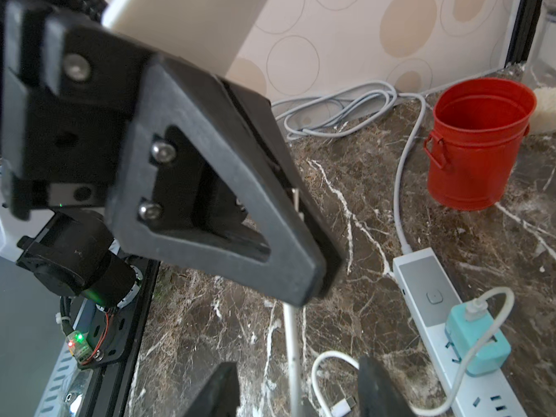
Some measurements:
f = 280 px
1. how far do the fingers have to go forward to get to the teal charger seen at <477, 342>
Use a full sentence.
Along the gripper's pointing direction, the teal charger seen at <477, 342> lies ahead of the fingertips by 2.9 inches.
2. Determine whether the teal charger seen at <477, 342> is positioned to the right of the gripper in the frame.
yes
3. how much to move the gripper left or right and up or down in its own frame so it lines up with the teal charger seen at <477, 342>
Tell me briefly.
Shift 4.9 inches to the right and 2.8 inches down.
